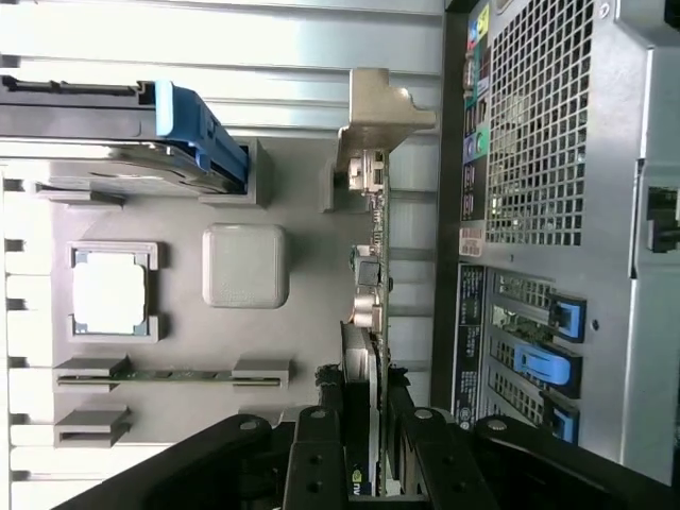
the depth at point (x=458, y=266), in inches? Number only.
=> 10.8
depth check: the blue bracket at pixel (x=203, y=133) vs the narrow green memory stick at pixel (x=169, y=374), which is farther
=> narrow green memory stick
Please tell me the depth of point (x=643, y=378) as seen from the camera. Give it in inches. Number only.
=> 4.9
